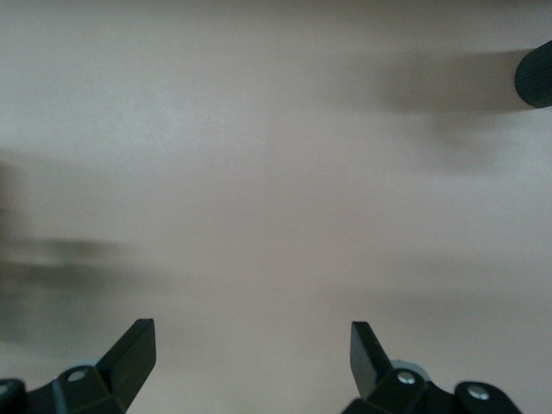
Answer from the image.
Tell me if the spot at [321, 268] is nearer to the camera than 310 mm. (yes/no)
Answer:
no
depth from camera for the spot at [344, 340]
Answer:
609 mm
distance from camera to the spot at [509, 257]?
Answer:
573 mm
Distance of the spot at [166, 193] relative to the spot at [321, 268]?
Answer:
309 mm
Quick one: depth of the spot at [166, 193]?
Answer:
603 mm
